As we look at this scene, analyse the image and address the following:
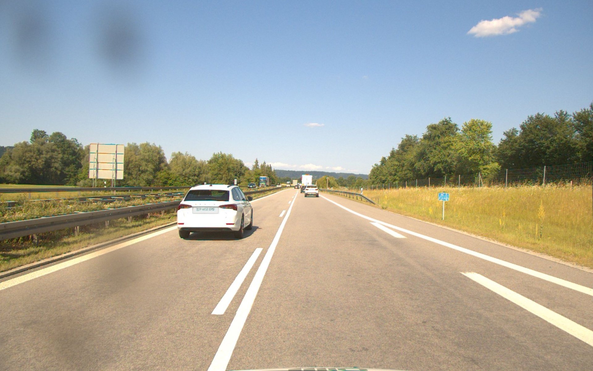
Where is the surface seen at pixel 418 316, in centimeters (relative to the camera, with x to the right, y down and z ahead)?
(138, 151, 590)

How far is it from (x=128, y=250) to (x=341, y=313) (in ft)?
23.1

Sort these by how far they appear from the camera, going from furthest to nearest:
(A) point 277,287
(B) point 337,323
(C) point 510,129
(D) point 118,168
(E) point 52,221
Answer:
(C) point 510,129
(D) point 118,168
(E) point 52,221
(A) point 277,287
(B) point 337,323

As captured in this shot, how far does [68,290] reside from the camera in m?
7.22

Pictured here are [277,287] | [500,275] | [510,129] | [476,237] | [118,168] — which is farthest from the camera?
[510,129]

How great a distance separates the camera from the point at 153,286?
294 inches

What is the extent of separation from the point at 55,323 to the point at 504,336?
4809 millimetres

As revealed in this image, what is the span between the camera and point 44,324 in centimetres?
544

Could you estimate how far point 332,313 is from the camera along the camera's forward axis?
603 cm

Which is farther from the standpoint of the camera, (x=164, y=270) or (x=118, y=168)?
(x=118, y=168)

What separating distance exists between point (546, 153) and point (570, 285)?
6468 centimetres

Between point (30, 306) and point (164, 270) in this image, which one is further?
point (164, 270)

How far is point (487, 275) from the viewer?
8709mm

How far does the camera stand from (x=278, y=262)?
9.80 meters

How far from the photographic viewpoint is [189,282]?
7.79m

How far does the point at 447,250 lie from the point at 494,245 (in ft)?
6.98

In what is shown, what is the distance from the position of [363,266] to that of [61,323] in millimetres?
5634

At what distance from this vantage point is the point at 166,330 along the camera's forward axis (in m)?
5.18

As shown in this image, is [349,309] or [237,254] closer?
[349,309]

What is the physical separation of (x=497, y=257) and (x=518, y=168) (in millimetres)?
67477

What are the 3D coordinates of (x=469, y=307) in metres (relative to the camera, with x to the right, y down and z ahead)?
(2.14, 1.52, 6.34)

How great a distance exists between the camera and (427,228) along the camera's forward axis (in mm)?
18119

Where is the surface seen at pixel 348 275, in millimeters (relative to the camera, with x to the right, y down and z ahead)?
(815, 1518, 8583)
